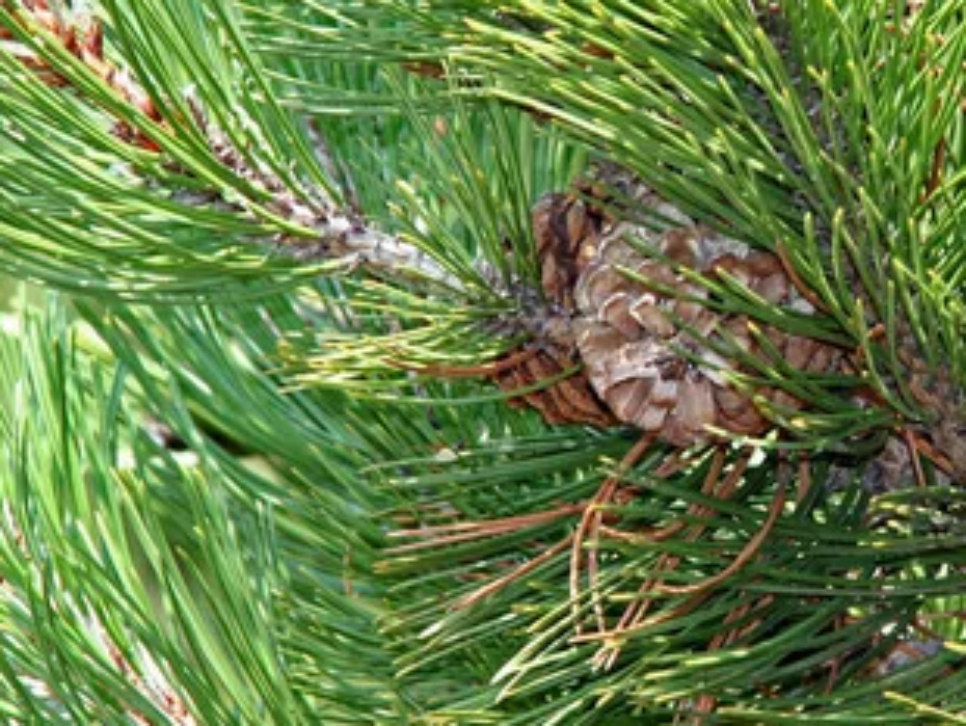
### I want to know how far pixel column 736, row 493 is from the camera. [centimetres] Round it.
Approximately 74cm.

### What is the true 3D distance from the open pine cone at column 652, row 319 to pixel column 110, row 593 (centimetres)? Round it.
Approximately 15cm.

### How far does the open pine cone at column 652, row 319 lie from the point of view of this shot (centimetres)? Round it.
Approximately 71cm.

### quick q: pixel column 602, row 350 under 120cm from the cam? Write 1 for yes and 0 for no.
1

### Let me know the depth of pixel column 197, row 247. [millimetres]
Approximately 745mm.

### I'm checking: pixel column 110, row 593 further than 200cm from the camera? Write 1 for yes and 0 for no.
0

